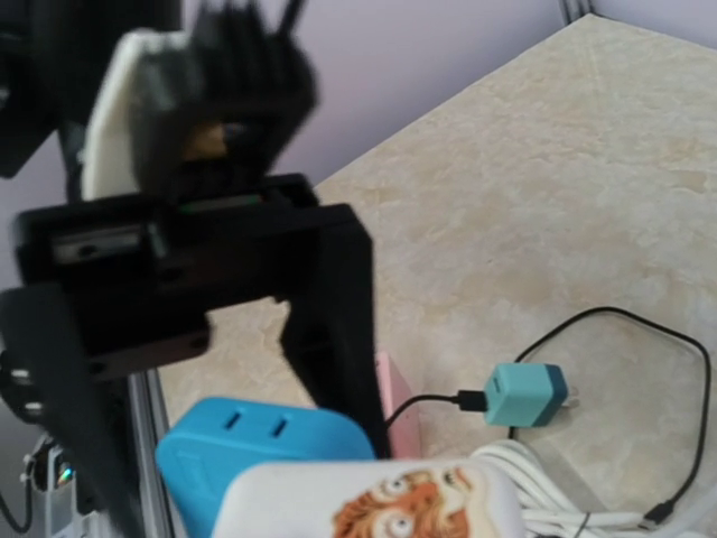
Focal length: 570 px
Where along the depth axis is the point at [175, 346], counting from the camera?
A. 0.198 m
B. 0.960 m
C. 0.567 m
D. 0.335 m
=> A
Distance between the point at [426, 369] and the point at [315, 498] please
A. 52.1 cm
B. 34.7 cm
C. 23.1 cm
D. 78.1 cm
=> B
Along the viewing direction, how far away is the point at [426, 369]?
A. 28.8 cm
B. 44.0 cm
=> B
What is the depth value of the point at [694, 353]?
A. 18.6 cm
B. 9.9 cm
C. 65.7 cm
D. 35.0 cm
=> D
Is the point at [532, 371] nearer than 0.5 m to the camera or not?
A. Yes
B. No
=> A
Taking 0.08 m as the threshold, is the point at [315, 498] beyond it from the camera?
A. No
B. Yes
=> B
